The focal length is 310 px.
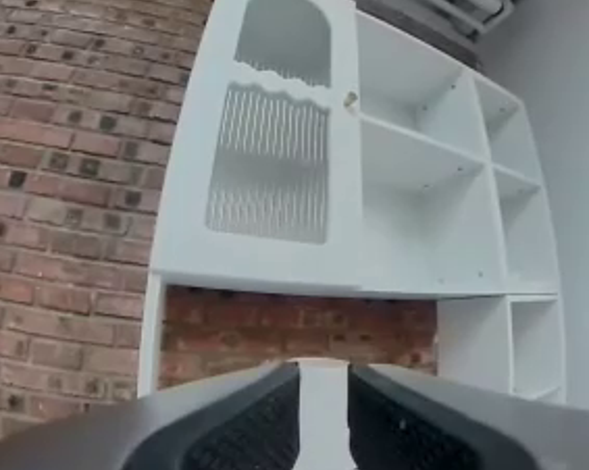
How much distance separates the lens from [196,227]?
1.315ft

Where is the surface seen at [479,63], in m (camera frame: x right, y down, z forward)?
(1.003, -0.931, 1.392)

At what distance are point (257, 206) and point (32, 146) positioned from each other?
1.980 ft

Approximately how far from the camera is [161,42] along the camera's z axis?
76.2cm

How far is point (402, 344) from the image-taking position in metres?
0.845

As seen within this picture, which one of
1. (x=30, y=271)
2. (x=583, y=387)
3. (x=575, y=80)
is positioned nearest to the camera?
(x=30, y=271)

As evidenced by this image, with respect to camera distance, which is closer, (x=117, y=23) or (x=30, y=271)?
(x=30, y=271)

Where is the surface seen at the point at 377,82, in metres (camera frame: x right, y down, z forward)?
(0.246, -0.459, 0.852)

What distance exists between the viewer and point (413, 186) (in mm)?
849

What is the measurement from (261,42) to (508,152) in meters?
0.875

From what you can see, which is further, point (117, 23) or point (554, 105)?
point (554, 105)

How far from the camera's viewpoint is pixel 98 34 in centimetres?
70.0

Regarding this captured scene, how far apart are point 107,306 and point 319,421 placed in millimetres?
479

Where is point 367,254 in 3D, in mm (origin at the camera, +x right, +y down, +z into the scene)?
(184, 52, 785)

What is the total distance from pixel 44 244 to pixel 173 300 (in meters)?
0.307

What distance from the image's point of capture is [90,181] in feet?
2.116

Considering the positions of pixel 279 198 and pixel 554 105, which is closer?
pixel 279 198

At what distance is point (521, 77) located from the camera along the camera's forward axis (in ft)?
3.797

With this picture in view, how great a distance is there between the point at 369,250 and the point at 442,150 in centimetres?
30.6

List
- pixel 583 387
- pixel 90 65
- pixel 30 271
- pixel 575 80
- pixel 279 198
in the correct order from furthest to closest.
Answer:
pixel 575 80 > pixel 583 387 > pixel 90 65 > pixel 30 271 > pixel 279 198

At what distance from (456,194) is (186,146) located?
0.681 meters

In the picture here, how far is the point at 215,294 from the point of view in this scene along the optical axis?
27.54 inches

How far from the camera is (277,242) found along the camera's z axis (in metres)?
0.436
